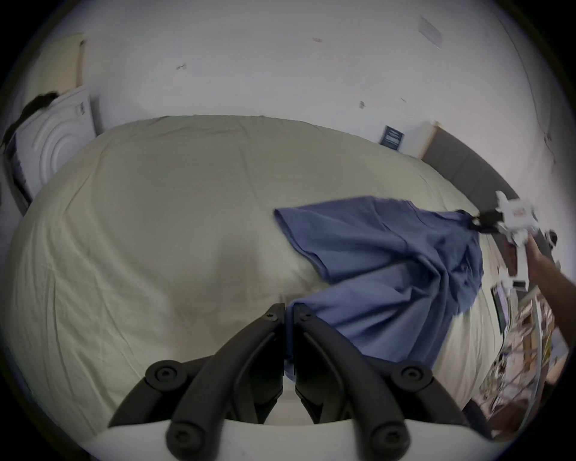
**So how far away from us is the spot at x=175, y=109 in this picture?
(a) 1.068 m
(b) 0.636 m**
b

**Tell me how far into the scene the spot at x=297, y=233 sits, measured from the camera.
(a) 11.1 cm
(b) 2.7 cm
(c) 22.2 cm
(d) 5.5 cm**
c

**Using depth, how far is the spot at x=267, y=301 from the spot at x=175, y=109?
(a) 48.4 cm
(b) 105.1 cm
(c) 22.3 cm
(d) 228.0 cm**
b

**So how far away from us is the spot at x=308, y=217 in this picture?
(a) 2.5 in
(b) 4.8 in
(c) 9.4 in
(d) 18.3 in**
c

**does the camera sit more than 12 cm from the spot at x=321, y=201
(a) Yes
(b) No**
a

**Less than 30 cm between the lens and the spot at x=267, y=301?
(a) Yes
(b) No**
a

